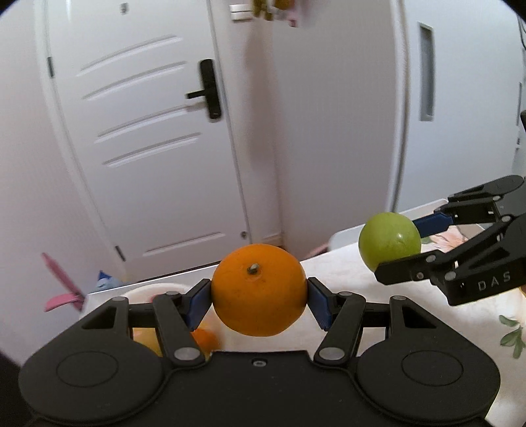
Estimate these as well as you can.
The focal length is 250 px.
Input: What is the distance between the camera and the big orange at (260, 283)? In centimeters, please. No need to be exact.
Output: That's 12 cm.
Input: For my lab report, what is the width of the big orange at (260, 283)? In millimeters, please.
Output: It measures about 53 mm.
